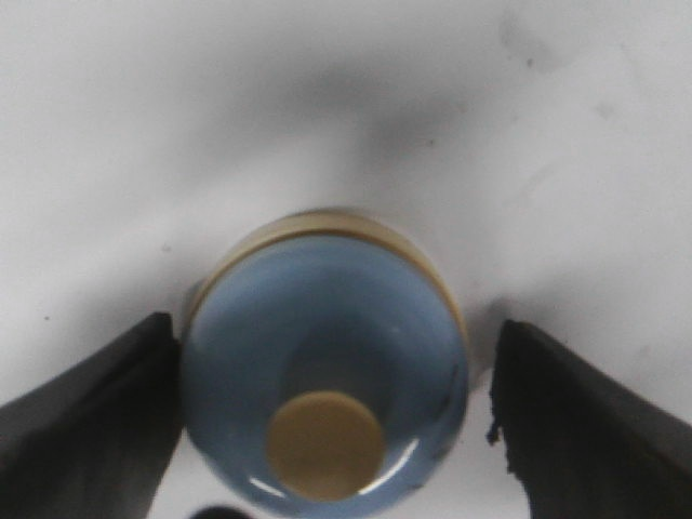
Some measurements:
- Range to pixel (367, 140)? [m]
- The range from the camera to pixel (367, 140) is 0.121 meters.
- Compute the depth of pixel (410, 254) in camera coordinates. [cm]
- The camera sees pixel (410, 254) at a depth of 11.4 centimeters.
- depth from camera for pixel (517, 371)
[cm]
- Relative to the camera, pixel (517, 371) sits at a depth of 10.6 centimeters.
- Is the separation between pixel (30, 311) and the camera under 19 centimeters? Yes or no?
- yes
